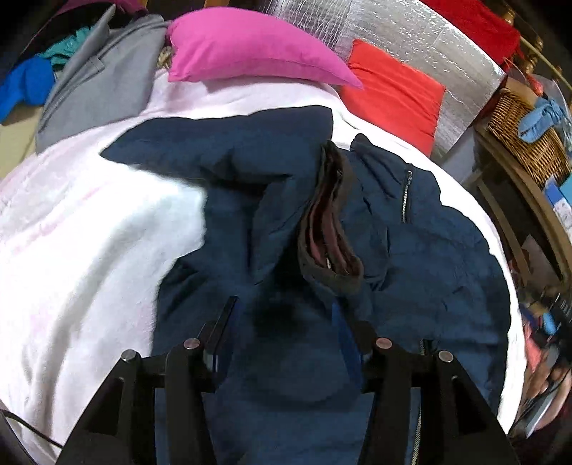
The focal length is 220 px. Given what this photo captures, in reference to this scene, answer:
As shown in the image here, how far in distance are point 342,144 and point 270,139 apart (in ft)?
0.92

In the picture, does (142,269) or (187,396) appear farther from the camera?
(142,269)

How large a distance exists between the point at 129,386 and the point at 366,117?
0.75 m

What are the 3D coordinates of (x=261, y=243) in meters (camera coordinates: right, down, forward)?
(-0.017, -0.001, 0.158)

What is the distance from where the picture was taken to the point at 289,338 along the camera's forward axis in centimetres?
14.6

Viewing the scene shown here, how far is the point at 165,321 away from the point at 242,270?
0.07 meters

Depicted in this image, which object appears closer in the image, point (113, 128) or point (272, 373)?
point (272, 373)

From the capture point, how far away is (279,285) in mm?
165

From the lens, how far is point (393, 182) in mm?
275

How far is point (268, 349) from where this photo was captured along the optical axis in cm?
13.9

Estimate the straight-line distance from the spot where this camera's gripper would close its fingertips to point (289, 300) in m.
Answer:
0.03

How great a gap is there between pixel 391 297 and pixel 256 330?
0.14 metres

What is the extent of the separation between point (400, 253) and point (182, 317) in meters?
0.23

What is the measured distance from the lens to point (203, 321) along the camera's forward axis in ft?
0.44

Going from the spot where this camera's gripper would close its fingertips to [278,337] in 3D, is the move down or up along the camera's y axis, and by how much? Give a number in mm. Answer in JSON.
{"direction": "down", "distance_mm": 31}

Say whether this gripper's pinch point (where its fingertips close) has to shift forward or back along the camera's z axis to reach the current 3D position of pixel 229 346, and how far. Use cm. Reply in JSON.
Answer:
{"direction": "back", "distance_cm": 4.9}

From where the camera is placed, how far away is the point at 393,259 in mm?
224

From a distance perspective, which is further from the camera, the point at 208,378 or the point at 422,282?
the point at 422,282

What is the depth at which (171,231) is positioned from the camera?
17.3 cm

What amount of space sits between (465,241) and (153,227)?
440mm

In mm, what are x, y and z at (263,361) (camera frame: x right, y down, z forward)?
(-14, 79, 133)

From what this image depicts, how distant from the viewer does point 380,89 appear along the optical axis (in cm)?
54.7

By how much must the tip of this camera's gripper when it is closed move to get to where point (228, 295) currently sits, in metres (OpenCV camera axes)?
(-0.040, 0.002, 0.020)

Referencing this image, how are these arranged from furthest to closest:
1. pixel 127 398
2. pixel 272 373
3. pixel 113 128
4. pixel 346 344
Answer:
pixel 113 128
pixel 272 373
pixel 346 344
pixel 127 398

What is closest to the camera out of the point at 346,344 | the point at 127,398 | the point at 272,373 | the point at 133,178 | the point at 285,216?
the point at 127,398

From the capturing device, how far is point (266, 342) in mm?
141

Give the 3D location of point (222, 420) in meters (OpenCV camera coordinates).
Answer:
(-0.040, 0.114, 0.104)
